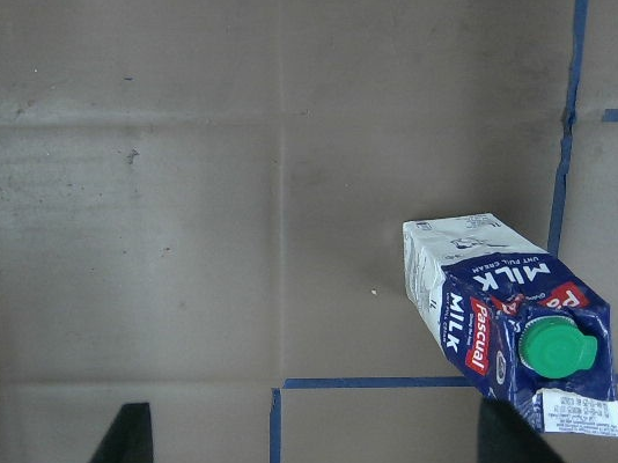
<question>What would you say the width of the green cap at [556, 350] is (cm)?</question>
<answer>3.8 centimetres</answer>
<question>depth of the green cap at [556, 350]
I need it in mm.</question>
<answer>274 millimetres</answer>
